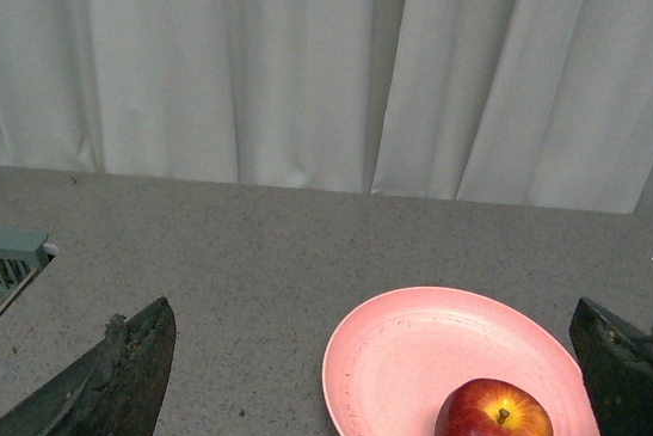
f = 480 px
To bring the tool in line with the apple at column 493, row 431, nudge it right.
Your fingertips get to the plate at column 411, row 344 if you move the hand 74 millimeters to the right, 260 millimeters down and 261 millimeters forward.
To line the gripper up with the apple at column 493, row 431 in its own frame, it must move 201 millimeters down.
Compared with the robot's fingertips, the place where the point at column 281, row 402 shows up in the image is lower.
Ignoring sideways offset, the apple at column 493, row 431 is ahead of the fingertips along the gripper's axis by 120 millimeters.
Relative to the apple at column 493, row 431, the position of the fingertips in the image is higher.
